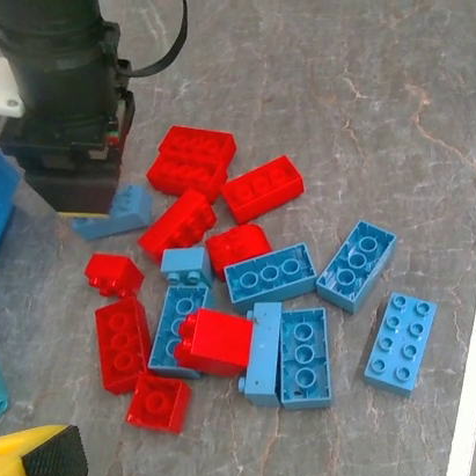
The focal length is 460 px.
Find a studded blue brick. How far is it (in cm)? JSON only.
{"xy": [282, 275], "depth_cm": 34.2}
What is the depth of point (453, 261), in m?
0.35
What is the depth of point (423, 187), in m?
0.38
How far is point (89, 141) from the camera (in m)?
0.28
